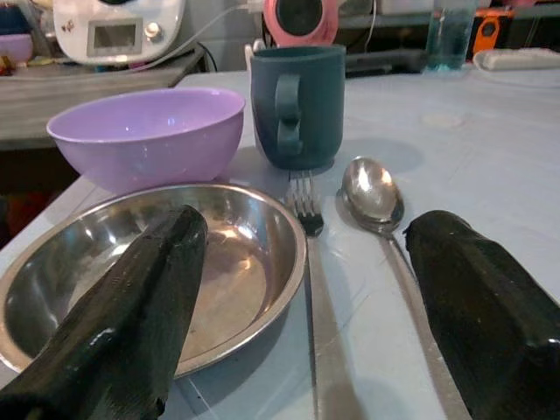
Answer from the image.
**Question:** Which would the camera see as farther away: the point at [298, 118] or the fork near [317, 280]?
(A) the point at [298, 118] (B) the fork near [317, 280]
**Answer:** (A)

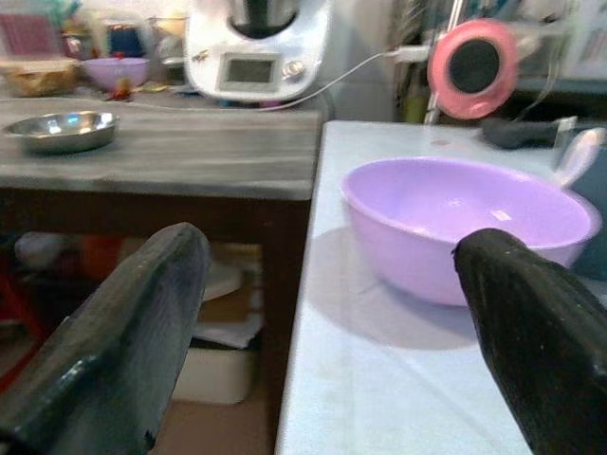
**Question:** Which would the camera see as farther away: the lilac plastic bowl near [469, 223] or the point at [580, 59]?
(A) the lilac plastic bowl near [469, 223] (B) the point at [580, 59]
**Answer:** (B)

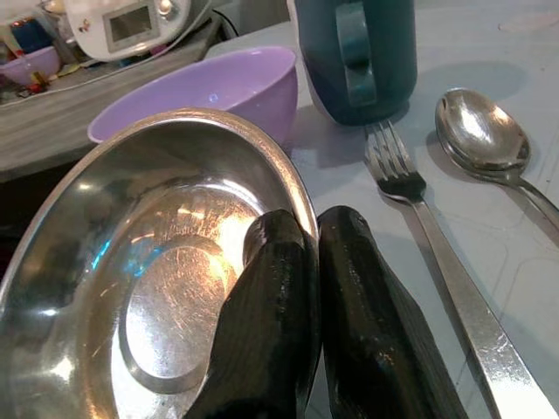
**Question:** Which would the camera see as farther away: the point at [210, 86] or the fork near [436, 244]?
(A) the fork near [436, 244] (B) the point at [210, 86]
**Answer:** (B)

